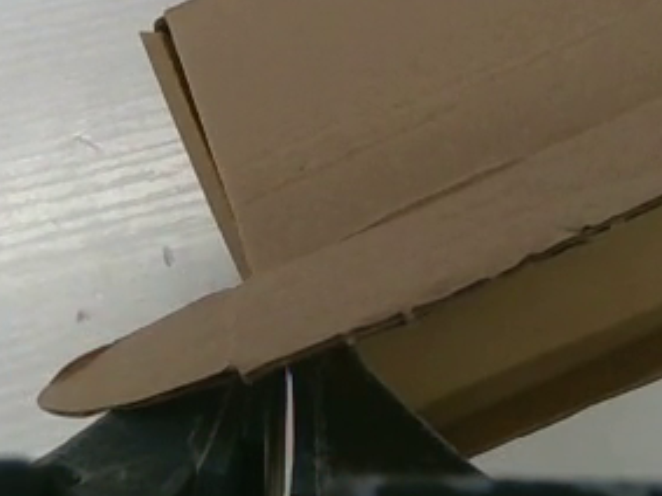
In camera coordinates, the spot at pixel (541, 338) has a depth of 25.9 centimetres.
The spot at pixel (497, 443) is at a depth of 25.0 centimetres.
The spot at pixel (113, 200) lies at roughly 25.8 centimetres from the camera.
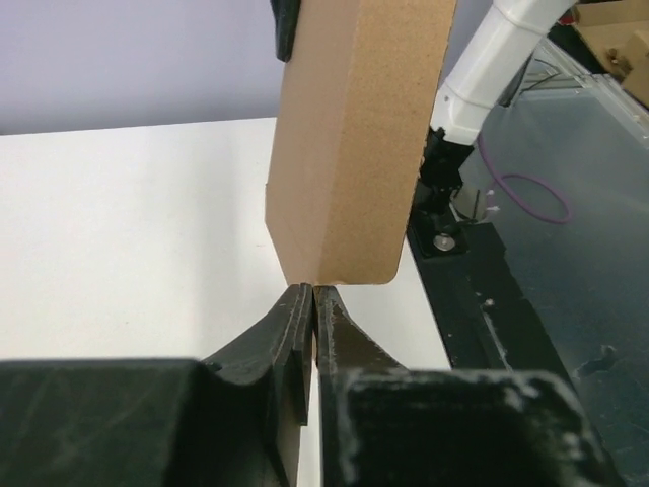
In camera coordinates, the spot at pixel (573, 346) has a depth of 48.9 centimetres.
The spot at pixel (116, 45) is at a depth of 63.9 centimetres.
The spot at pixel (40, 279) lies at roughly 51.4 centimetres from the camera.
